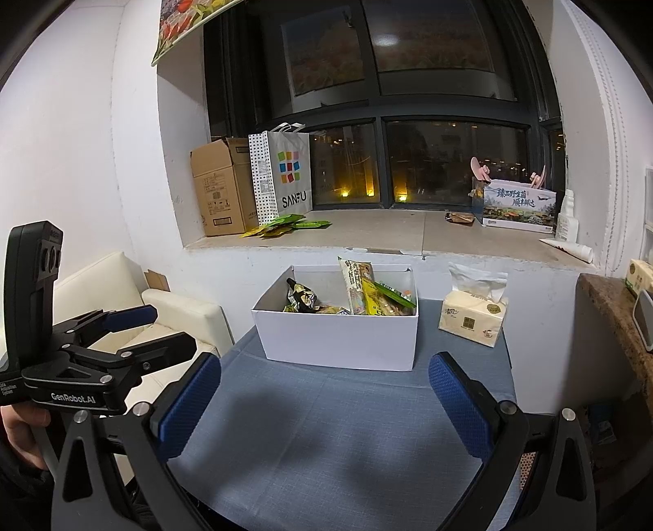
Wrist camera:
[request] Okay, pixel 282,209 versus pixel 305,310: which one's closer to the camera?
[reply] pixel 305,310
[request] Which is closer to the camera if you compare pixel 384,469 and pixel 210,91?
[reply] pixel 384,469
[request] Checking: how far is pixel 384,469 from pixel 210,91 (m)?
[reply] 1.540
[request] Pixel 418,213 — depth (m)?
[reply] 0.950
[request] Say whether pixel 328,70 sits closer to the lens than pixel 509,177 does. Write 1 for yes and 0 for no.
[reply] 0
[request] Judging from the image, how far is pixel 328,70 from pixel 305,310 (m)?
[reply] 1.338
